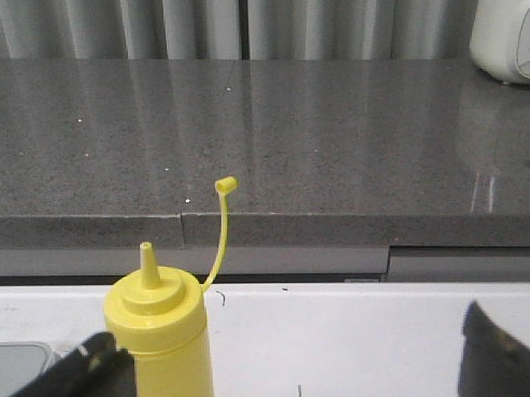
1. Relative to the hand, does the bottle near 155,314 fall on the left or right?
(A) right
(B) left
(B)
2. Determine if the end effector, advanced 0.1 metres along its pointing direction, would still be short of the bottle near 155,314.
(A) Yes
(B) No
(A)
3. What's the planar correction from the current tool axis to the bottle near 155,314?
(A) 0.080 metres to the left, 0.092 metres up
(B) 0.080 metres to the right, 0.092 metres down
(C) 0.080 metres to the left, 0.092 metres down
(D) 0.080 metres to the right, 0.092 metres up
(C)
